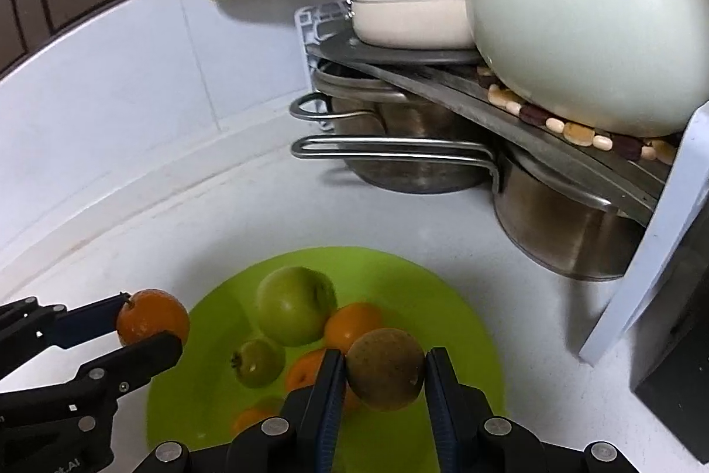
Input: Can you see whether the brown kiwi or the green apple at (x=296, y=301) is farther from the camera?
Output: The green apple is further away.
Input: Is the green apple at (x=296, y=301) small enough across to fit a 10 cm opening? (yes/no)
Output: Yes.
